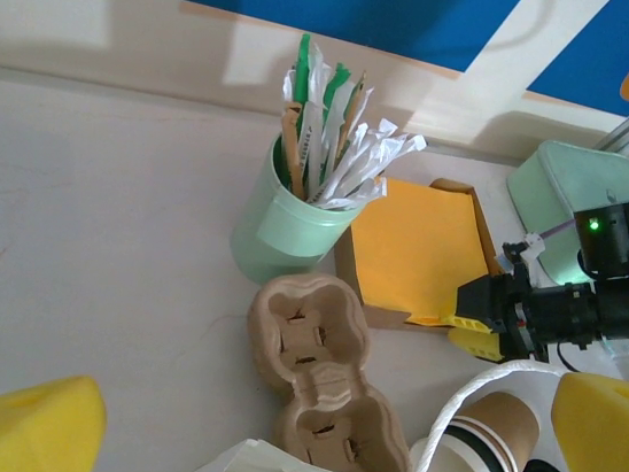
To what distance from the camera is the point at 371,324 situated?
516 millimetres

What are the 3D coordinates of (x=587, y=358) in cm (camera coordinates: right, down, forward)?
(38.6, 17.4, 63.0)

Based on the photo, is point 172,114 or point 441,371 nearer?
point 441,371

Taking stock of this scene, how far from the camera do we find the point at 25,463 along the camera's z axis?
0.239 ft

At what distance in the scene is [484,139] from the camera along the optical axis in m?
0.810

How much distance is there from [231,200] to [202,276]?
0.111 meters

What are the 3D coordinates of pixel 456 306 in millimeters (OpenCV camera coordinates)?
(148, 73, 471)

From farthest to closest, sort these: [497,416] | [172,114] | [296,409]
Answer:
[172,114] > [497,416] > [296,409]

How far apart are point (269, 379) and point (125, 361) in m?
0.135

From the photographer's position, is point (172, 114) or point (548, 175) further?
point (548, 175)

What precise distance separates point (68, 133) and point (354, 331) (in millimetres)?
394

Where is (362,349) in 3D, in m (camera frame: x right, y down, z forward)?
(0.044, 0.106, 0.420)

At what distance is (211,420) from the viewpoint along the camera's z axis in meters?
0.415

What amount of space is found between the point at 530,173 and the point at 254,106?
1.500 feet

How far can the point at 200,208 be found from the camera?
1.743ft

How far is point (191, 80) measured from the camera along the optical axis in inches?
24.22

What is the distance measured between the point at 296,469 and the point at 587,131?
879 mm

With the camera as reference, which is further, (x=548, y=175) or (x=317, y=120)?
(x=548, y=175)

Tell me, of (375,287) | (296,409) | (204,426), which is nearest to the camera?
(296,409)

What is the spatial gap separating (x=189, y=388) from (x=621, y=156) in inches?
32.41

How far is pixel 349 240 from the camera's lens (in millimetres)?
527

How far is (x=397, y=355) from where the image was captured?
0.522 metres

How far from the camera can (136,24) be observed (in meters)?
0.535
